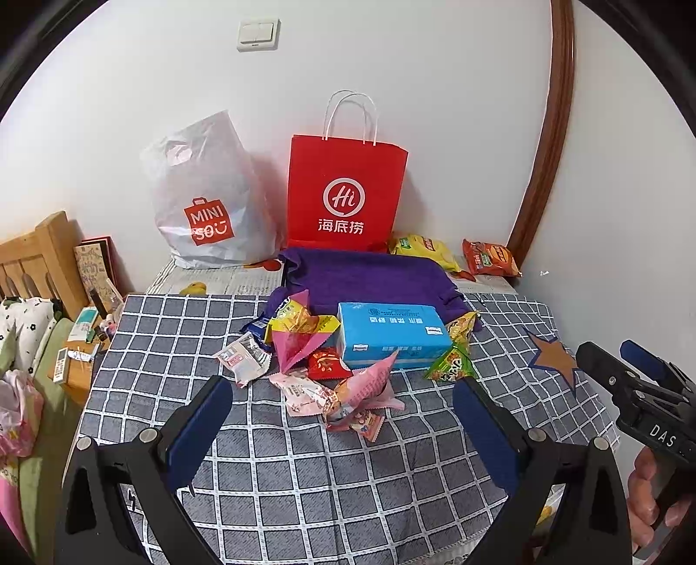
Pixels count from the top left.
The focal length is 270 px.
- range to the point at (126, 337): 32.8 centimetres
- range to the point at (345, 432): 27.8 centimetres
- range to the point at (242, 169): 42.5 centimetres
